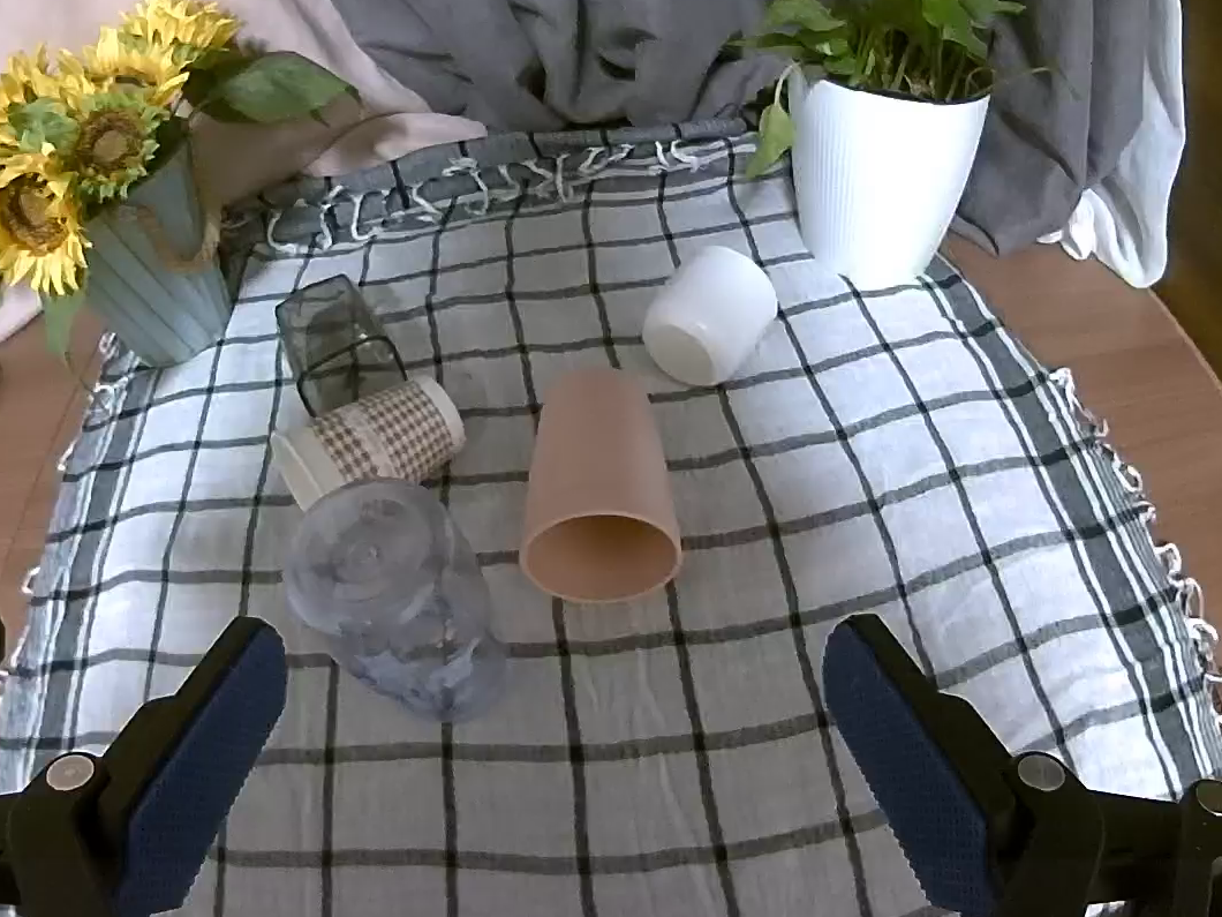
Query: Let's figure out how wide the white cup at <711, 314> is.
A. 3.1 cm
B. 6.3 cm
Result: B
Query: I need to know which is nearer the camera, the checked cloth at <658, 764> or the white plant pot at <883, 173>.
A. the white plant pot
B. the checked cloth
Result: B
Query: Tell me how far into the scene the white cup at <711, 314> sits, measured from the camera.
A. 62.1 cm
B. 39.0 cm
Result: B
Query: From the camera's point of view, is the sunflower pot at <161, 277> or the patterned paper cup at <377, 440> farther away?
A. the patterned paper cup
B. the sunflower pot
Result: B
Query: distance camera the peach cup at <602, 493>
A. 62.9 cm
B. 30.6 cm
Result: B
